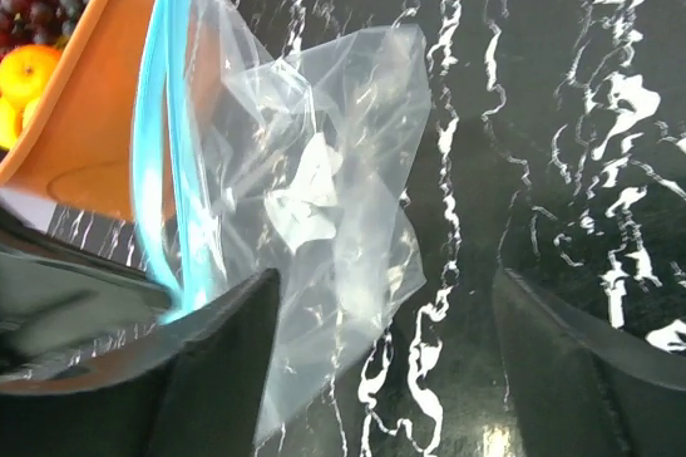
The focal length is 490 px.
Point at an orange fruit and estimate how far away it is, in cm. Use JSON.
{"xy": [25, 72], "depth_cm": 46.6}
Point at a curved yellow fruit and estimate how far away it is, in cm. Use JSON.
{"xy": [5, 118], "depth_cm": 50.0}
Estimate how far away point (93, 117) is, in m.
0.444
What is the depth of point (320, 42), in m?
0.506
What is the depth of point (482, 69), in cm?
36.6
